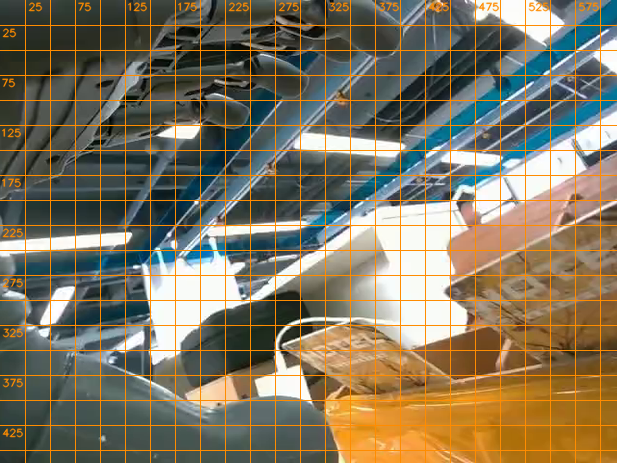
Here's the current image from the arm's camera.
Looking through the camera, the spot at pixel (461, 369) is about 17.9 cm away.
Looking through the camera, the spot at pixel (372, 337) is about 13.9 cm away.
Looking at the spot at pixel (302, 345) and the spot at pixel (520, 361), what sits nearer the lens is the spot at pixel (520, 361).
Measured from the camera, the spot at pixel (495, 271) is 10.0 cm away.
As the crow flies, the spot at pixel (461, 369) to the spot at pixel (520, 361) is 4.8 cm.
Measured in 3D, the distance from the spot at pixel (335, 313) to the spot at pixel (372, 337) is 65.5 cm.
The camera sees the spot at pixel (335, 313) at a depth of 78.2 cm.
